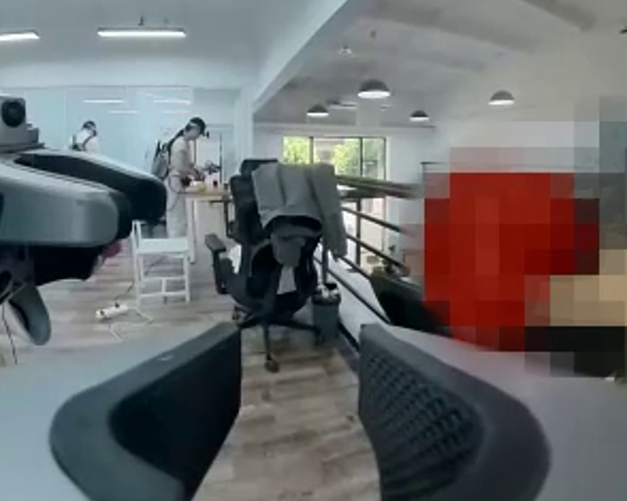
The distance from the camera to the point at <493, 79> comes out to 6.2 metres.
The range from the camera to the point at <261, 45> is 4.7 metres.
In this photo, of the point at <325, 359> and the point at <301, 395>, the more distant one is the point at <325, 359>.
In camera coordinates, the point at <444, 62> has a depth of 6.3 metres.
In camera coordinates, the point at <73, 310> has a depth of 2.4 metres.
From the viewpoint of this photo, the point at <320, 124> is 7.1 metres away.
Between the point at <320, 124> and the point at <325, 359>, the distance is 6.2 metres.
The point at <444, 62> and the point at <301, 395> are 7.5 metres apart.
